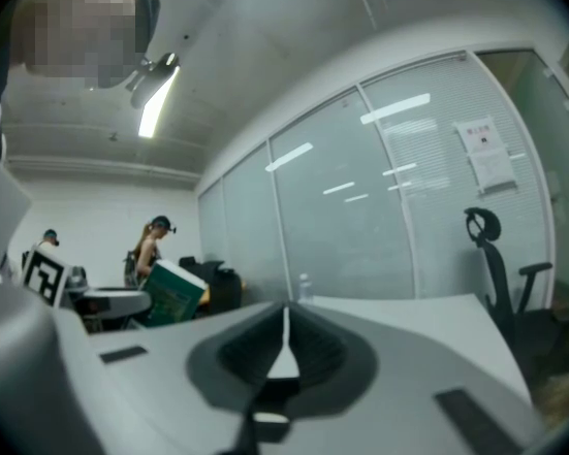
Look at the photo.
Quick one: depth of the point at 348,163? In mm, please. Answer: 1115 mm
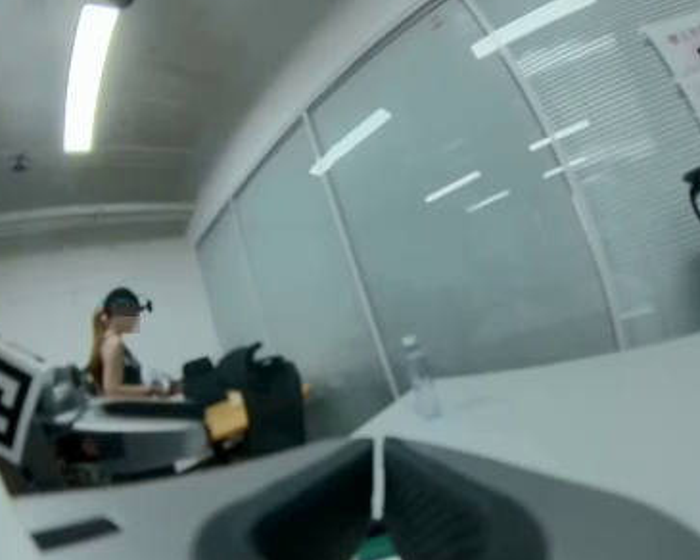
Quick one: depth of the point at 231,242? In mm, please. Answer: 2552 mm
